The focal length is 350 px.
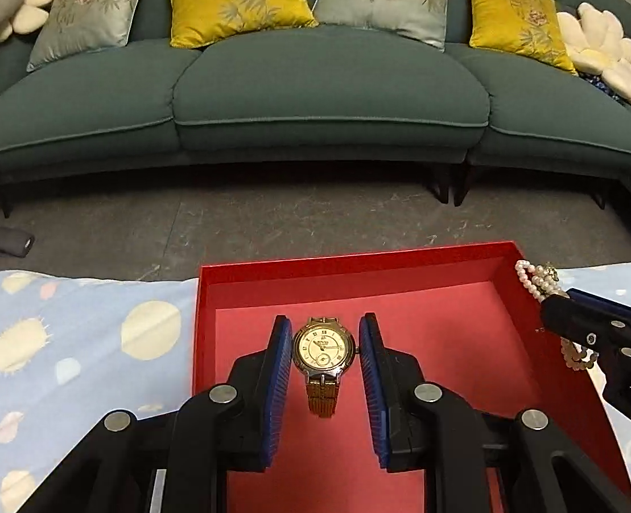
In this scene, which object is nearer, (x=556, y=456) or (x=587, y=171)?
(x=556, y=456)

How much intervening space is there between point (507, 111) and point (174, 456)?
874 millimetres

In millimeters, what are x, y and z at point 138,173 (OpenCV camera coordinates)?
(-579, -262, 1025)

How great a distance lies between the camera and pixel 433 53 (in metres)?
0.774

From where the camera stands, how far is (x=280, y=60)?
68.9cm

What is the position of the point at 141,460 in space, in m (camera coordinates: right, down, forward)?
(-0.041, 0.048, 0.065)

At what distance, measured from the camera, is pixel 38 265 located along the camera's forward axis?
0.756 meters

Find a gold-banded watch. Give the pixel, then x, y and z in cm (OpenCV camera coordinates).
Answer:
[324, 351], at (0.3, 3.3, 11.9)

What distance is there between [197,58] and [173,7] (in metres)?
0.293

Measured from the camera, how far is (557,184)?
42.89 inches

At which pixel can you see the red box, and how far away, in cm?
(446, 262), 25.6 cm

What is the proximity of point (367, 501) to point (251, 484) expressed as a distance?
2.71 inches

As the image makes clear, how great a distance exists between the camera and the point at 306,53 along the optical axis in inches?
27.95

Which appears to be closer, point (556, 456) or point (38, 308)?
point (556, 456)

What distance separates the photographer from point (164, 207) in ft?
3.032

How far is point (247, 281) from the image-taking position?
23.9cm

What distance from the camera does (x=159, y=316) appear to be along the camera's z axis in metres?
0.248

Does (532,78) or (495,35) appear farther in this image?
(495,35)
